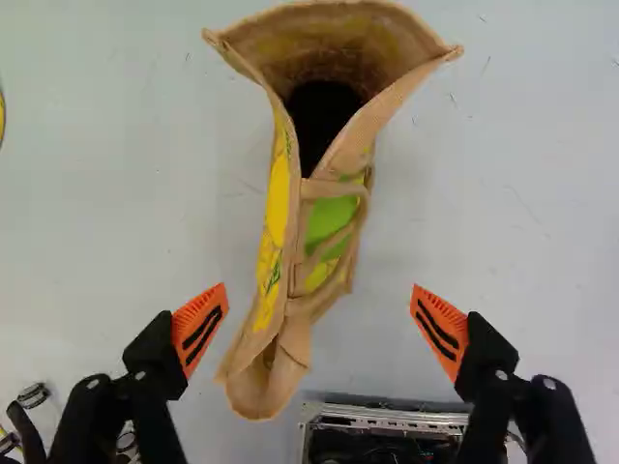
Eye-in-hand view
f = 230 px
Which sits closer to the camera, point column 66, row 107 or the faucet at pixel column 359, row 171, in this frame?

I don't see the faucet anywhere in the frame.

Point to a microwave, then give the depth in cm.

I can't spot any microwave.

Tell me if point column 105, row 383 is nearer to the camera than 8 cm.

no

From where the camera is, is point column 128, row 20 the more distant one compared to point column 534, row 304?

no

Tell me how far into the scene the bag at pixel column 334, row 212 sits, measured from the camera. Use cm.

40.9 cm

